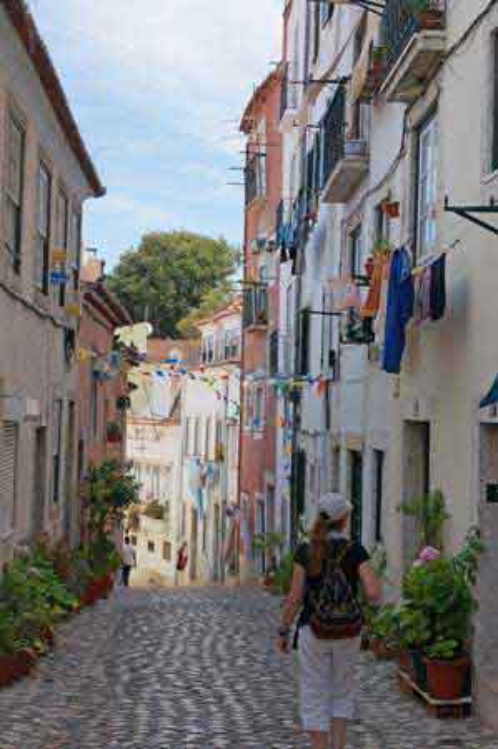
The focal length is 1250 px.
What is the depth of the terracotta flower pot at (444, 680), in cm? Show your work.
Edges: (426, 677), (468, 677)
Real size ≈ 30.8 cm
Size in pixels = 468 − 426 = 42 px
Depth = focal length × real size / size in pixels = 1250 × 30.8 / 42 = 916.7 cm
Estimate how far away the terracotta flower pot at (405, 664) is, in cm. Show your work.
Edges: (407, 650), (409, 675)
Real size ≈ 20.4 cm
Size in pixels = √((409 − 407)² + (675 − 650)²) = 25 px
Depth = focal length × real size / size in pixels = 1250 × 20.4 / 25 = 1020.0 cm
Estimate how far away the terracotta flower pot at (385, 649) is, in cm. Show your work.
Edges: (370, 643), (397, 656)
Real size ≈ 28.3 cm
Size in pixels = √((397 − 370)² + (656 − 643)²) = 30 px
Depth = focal length × real size / size in pixels = 1250 × 28.3 / 30 = 1179.2 cm
